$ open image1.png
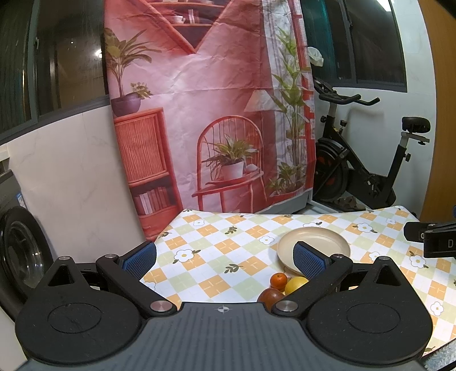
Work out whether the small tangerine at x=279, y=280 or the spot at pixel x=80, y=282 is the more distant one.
The small tangerine at x=279, y=280.
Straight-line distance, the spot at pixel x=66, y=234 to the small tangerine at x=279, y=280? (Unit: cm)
121.8 cm.
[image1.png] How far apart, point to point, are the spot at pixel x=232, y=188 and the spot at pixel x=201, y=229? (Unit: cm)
50.8 cm.
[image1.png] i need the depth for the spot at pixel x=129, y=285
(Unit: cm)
7.1 cm.
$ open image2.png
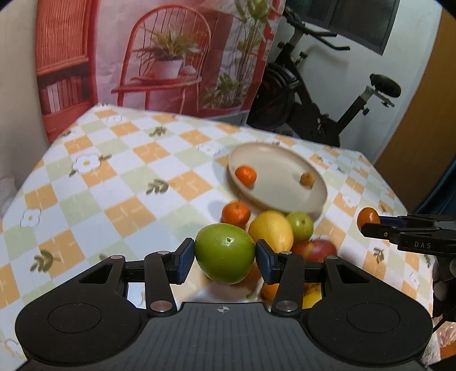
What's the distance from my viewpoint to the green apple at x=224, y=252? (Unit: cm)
13.5 cm.
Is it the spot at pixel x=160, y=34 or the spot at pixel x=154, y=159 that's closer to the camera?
The spot at pixel x=154, y=159.
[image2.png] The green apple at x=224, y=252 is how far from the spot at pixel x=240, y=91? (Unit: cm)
126.2 cm.
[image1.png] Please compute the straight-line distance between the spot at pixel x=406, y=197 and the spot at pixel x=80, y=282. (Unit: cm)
184.5 cm.
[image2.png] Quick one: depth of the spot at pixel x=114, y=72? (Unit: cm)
60.9 cm.
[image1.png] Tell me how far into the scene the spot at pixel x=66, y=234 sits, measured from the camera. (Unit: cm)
100.6 cm.
